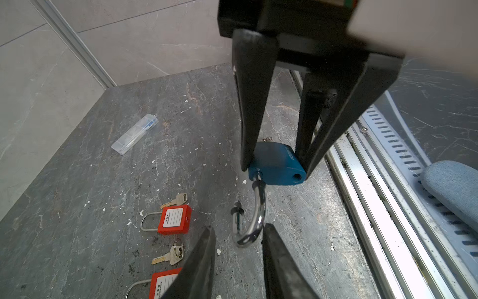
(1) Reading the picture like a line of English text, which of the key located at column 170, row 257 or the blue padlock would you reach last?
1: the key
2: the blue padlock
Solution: 2
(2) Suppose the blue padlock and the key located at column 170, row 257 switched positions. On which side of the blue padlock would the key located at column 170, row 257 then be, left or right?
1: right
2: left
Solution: 1
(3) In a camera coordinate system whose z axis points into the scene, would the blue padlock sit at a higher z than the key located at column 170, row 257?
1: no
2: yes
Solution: 1
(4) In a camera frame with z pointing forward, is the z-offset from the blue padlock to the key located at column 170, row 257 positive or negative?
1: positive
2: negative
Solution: 1
